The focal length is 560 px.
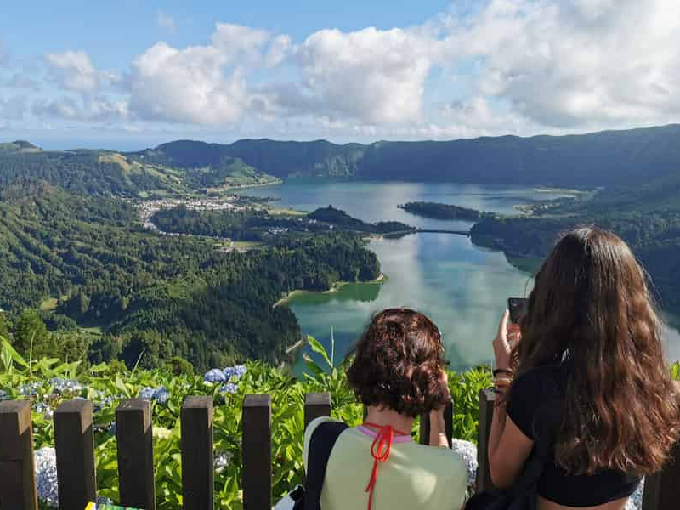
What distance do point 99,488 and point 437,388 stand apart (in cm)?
106

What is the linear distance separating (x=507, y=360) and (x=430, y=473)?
0.38 meters

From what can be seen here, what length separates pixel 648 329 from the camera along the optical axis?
4.18 feet

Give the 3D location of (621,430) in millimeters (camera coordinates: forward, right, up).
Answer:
(1206, 599, -374)

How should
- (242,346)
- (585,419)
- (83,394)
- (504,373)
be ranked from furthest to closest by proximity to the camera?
(242,346)
(83,394)
(504,373)
(585,419)

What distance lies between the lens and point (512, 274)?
67.3 meters

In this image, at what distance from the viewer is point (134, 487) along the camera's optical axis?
146cm

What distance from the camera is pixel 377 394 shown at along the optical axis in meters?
1.26

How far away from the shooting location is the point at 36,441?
1931 mm

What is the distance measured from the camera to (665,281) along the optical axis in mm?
64537

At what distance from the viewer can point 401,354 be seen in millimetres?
1264

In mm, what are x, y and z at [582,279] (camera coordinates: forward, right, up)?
(1261, 540, -54)

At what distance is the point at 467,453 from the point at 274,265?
7444cm

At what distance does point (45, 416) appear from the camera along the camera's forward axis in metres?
2.07

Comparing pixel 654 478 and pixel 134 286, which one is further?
pixel 134 286

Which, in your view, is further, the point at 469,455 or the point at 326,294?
the point at 326,294

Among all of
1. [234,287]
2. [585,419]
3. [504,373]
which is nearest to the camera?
[585,419]

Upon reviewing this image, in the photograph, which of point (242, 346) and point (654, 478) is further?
point (242, 346)

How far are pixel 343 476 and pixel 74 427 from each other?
70 centimetres

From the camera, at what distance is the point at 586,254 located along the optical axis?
126cm

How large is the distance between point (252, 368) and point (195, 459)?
1105mm

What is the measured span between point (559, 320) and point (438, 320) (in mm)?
48292

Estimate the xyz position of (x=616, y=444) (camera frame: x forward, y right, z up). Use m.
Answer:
(1.21, 0.59, -0.41)
